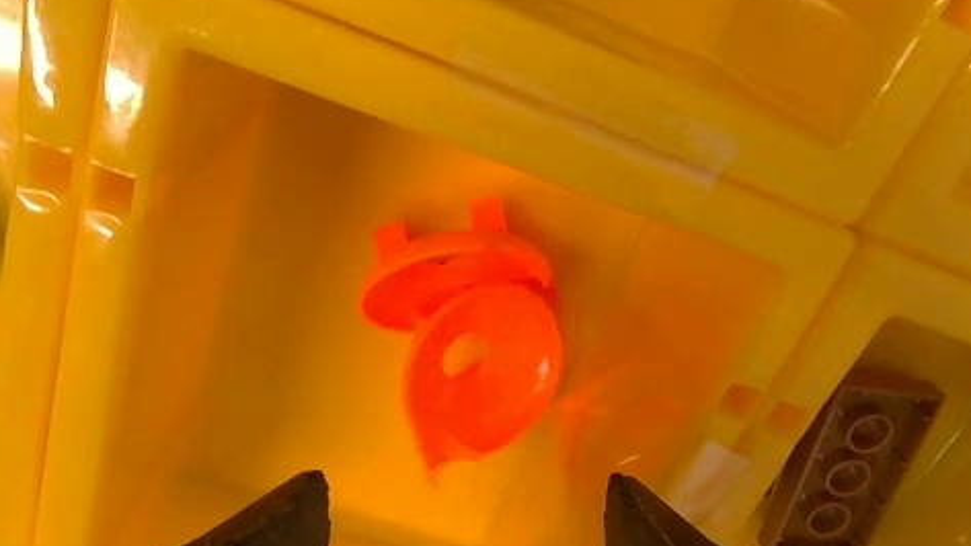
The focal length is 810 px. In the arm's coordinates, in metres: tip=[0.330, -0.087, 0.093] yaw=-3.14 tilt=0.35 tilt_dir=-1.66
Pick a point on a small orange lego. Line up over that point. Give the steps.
Small orange lego: pixel (469, 292)
Spot straight below the gripper: (465, 342)
Gap right in the image ≈ 0.001 m
Gap up in the image ≈ 0.013 m
Image right, in the arm's axes = (cos(yaw), sin(yaw)) = (cos(-3.14), sin(-3.14)) = (-1.000, -0.002)
Image up, in the arm's axes = (-sin(yaw), cos(yaw)) = (0.002, -1.000)
Move = gap right · image right + gap up · image up = 0.001 · (-1.000, -0.002) + 0.013 · (0.002, -1.000) = (-0.001, -0.013) m
Target = tip + move = (0.330, -0.087) + (-0.001, -0.013) = (0.329, -0.100) m
Length of the move = √((-0.001)² + (-0.013)²) = 0.013 m
Lined up already (within 0.02 m)? 0.013 < 0.02, so yes
